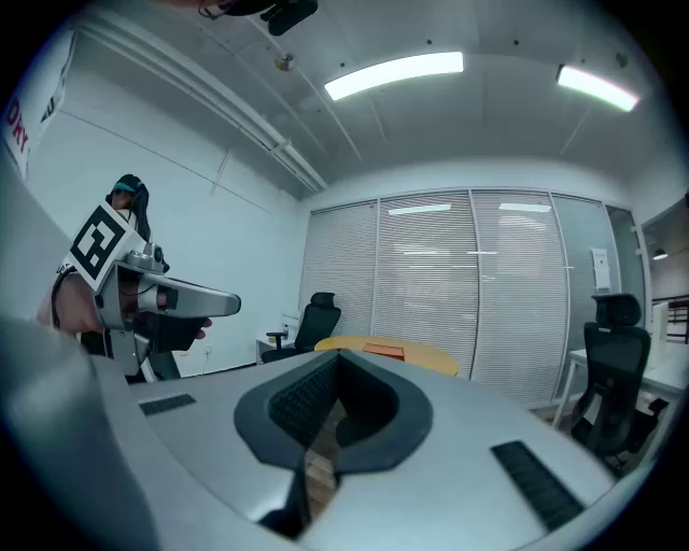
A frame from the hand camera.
I need the actual distance from the spot at pixel <377, 263> to the spot at pixel <449, 173>, not the on-screen one. Round it.
Answer:
1.4 m.
Please determine whether the spot at pixel <463, 299> is closer to the camera than the spot at pixel <384, 330>. (yes/no)
Answer:
Yes.
Work out how far the spot at pixel <424, 164> is from the camera's viewpoint. Round it.
Answer:
1.8 m.
depth of the spot at pixel <449, 173>
Round it.
Answer:
1.6 m.
